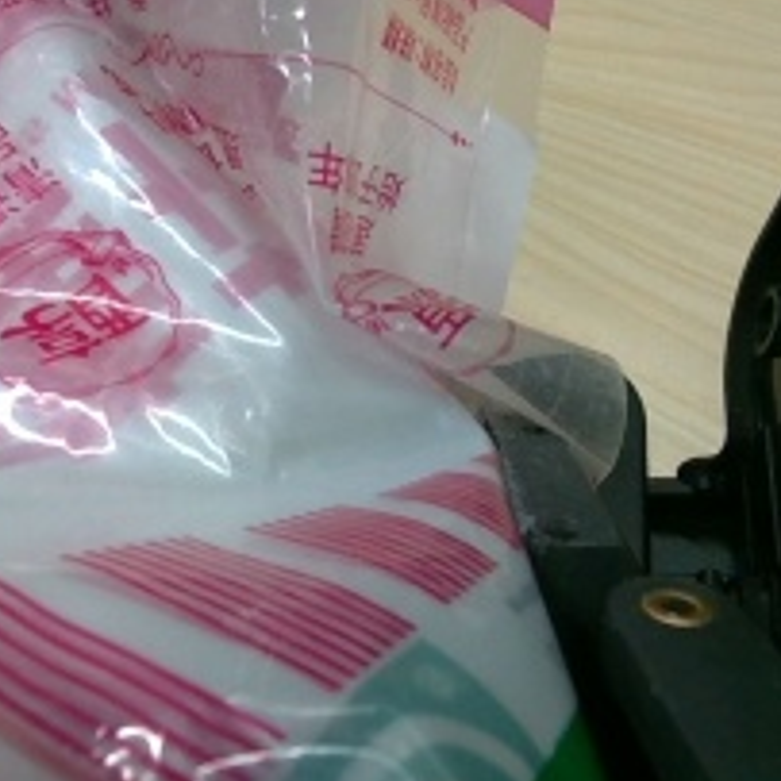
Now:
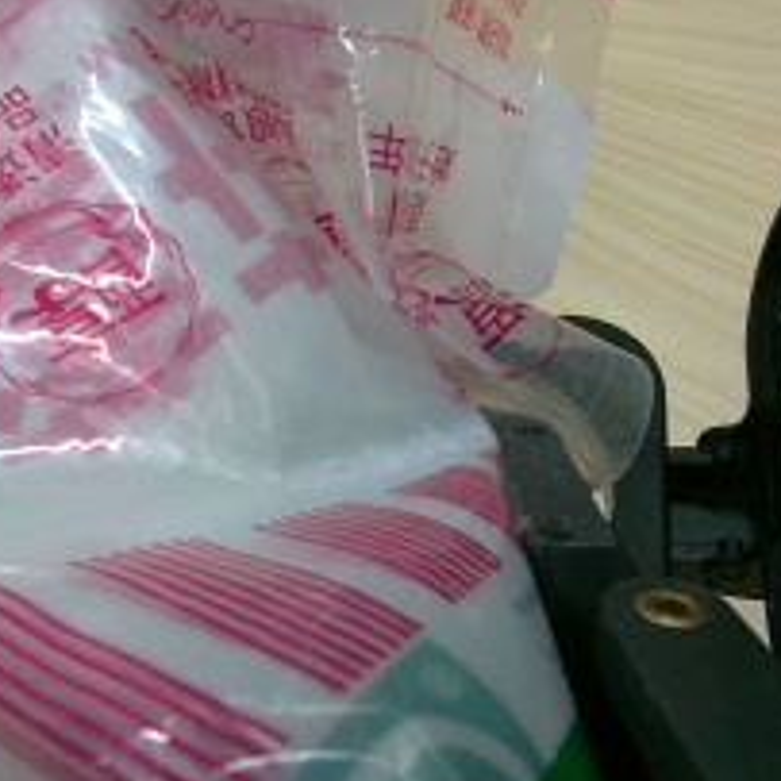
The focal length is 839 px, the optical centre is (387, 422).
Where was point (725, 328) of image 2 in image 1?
[710, 349]
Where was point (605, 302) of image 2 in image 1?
[592, 324]
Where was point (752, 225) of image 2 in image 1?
[737, 246]
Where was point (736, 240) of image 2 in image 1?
[723, 262]
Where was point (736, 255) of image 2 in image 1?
[723, 277]
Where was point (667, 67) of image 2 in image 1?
[655, 88]
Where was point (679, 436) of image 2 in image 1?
[659, 465]
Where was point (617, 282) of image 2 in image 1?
[605, 304]
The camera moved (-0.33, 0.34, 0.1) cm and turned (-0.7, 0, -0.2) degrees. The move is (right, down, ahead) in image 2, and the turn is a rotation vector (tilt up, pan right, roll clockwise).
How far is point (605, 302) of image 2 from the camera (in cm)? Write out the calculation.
In image 1: (592, 324)
Lens distortion: small
With the camera's turn undone = (592, 324) rotated by (0.7, 0, 0.2) degrees = (593, 314)
Parallax in x = 593 - 605 = -12 px
Pixels from centre = 593 - 387 = 206 px
Depth = (focal length · move right - pixels from centre · move ahead) / parallax = (839 · (-0.33) - 206 · 0.1) / (-12) = (-276.87 - 20.6) / (-12) = -297.47 / (-12) = 24.8 cm
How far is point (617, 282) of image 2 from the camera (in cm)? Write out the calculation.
In image 1: (605, 304)
Lens distortion: small
With the camera's turn undone = (605, 304) rotated by (0.7, 0, 0.2) degrees = (606, 294)
Parallax in y = 294 - 282 = 12 px
Pixels from centre = 294 - 422 = -128 px
Depth = (focal length · move down - pixels from centre · move ahead) / parallax = (839 · 0.34 - (-128) · 0.1) / 12 = (285.26 - (-12.8)) / 12 = 298.06 / 12 = 24.8 cm
